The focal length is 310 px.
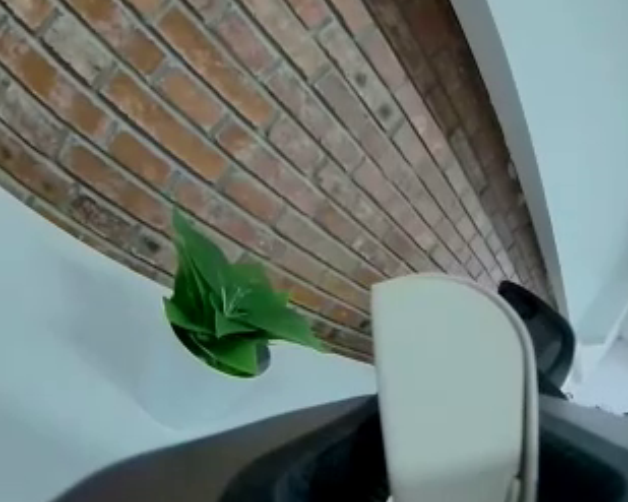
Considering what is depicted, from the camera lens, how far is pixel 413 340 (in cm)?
8.2

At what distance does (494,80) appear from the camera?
1.745ft

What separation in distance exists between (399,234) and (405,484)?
724 mm

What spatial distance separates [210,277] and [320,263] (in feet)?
1.500

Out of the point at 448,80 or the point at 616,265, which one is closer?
the point at 448,80

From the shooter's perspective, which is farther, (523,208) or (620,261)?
(620,261)

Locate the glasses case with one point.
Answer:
[454,393]

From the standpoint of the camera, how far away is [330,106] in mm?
555

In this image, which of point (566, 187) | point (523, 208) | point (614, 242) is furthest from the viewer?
point (614, 242)

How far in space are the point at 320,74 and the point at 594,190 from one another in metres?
1.115

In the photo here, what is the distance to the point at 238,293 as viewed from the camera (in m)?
0.299

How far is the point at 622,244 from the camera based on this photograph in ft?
4.641

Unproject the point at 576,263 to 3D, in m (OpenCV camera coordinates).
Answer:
(1.218, 0.070, 1.094)

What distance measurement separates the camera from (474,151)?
0.716 metres

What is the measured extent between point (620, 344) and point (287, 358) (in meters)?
6.553

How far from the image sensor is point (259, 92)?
0.507 m

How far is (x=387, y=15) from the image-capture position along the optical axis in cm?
48.7

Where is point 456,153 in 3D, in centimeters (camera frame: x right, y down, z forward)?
(34.4, -25.4, 69.7)
